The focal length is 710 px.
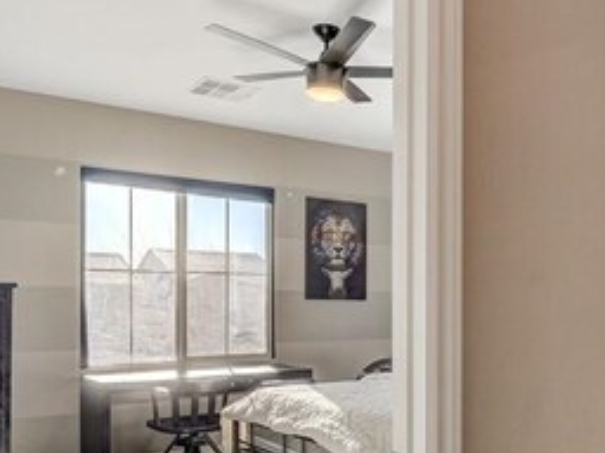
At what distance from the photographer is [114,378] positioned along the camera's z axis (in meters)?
5.60

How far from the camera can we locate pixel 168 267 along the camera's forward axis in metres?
6.14

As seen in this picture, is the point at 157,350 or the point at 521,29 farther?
the point at 157,350

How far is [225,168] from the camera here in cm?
639

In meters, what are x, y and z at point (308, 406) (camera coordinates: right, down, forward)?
(0.04, 0.94, 3.69)

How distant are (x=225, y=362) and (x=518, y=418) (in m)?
4.93

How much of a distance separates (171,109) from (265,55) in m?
1.57

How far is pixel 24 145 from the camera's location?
5756 millimetres

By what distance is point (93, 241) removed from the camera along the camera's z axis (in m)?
5.91

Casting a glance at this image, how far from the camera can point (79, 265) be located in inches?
230

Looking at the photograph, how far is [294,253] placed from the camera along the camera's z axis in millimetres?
6634

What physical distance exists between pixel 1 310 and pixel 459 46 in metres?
1.99

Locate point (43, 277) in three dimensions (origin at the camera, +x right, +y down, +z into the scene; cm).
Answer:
(-177, 40, 571)

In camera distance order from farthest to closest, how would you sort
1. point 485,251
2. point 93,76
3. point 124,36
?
point 93,76 > point 124,36 > point 485,251

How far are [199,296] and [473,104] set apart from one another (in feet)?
16.3

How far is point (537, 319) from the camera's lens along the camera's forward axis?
4.91ft

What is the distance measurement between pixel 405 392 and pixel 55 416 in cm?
485

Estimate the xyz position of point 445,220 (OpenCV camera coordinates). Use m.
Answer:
(0.28, -0.01, 1.37)

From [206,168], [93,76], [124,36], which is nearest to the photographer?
[124,36]

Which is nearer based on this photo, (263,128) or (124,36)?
(124,36)

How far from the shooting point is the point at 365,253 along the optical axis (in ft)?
22.9

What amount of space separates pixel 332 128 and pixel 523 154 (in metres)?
4.89

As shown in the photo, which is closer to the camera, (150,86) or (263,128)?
(150,86)
